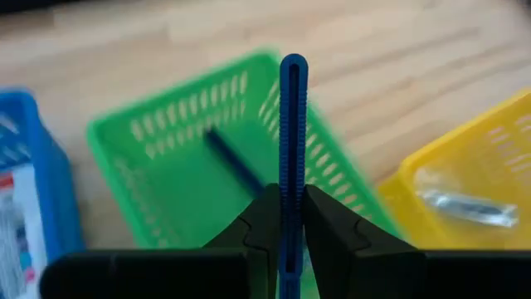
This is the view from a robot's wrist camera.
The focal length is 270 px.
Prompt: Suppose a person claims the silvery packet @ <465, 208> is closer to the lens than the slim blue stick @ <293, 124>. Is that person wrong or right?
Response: wrong

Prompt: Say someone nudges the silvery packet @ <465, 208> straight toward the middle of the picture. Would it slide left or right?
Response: left

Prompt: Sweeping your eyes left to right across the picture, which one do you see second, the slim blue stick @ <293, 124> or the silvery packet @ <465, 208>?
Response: the silvery packet

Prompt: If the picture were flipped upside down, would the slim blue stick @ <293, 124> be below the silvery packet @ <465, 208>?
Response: yes

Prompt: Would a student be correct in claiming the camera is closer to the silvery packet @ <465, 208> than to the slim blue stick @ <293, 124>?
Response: no

